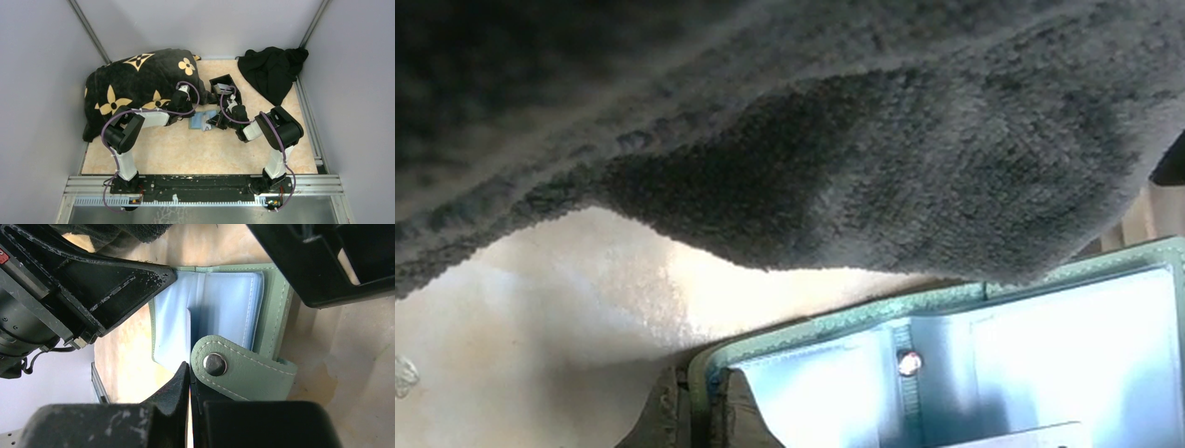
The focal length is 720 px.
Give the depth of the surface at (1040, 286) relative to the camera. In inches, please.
6.9 inches
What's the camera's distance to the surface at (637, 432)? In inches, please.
4.0 inches
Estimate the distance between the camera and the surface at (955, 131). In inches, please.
3.6 inches
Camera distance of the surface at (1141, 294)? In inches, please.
7.0 inches
